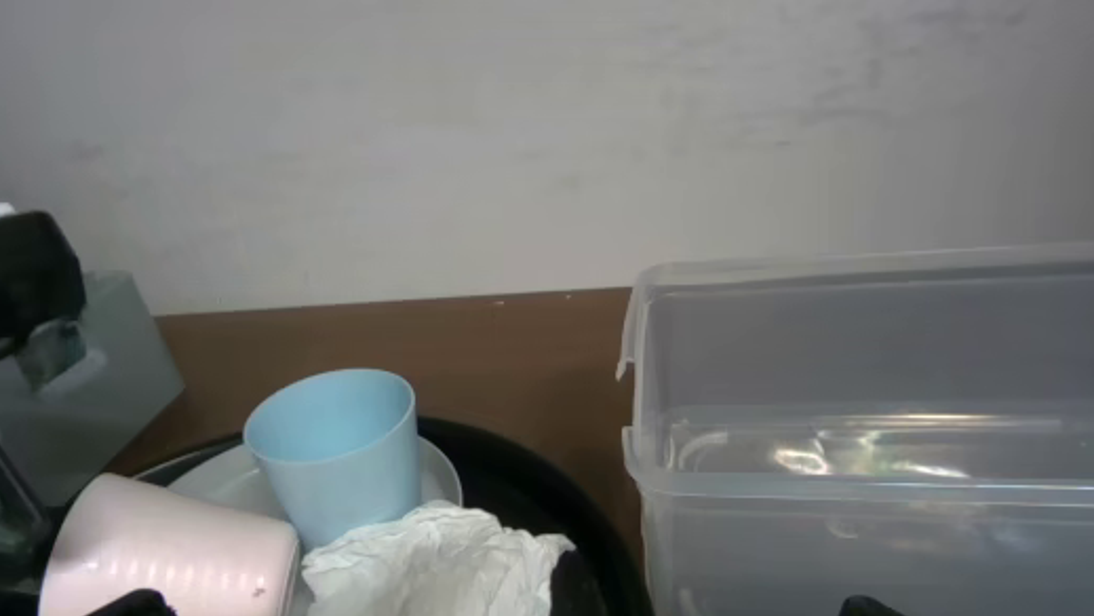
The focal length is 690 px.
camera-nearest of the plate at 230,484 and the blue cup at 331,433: the blue cup
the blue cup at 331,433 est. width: 0.069 m
